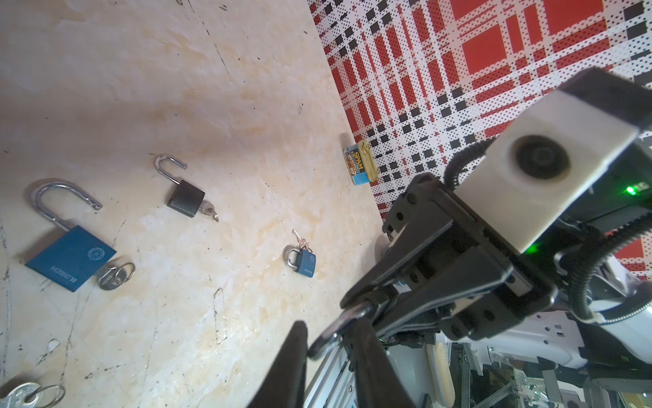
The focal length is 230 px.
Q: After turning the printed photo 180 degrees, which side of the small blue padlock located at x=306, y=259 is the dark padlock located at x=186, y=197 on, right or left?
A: Right.
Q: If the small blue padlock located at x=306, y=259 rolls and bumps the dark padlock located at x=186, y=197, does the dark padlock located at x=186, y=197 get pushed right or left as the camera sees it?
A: Left.
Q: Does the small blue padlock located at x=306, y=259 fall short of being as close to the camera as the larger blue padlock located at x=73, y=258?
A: Yes.
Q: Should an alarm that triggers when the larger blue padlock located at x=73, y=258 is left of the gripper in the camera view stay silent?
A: No.
